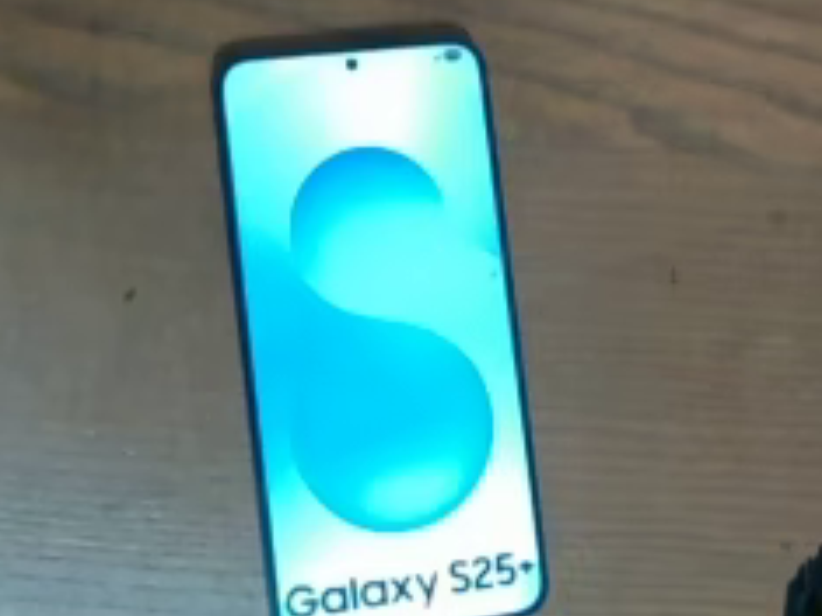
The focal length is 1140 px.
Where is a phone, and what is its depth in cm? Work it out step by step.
Position in the image: (397, 495)
Opposite edges: (243, 350), (514, 317)
Apparent size = sqrt((514 - 243)^2 + (350 - 317)^2) = 273 px
True size: about 7.4 cm
Distance from the camera = focal length * true size / apparent size = 1140 * 7.4 / 273 = 30.9 cm
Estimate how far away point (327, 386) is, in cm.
30.0
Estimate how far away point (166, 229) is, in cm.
30.4
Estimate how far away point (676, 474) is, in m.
0.324
